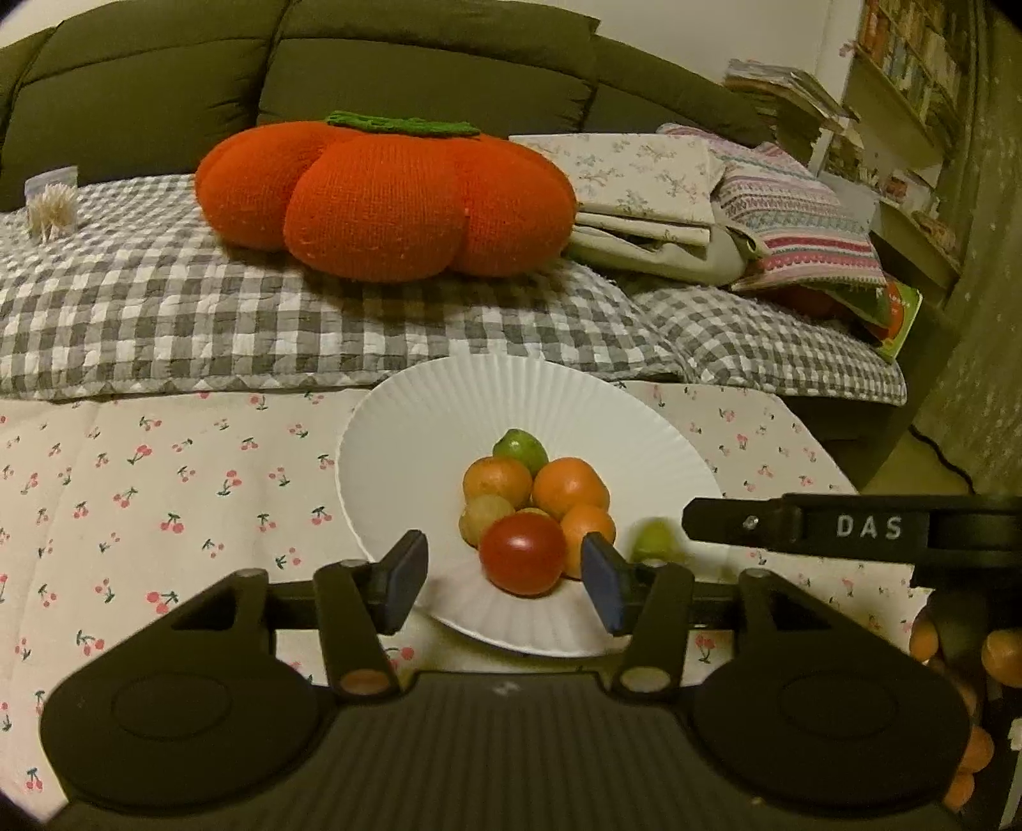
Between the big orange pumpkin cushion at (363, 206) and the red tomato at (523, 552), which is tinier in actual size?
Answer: the red tomato
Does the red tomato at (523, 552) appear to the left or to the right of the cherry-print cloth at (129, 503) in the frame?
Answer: right
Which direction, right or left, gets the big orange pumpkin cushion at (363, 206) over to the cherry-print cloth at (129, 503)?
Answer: left
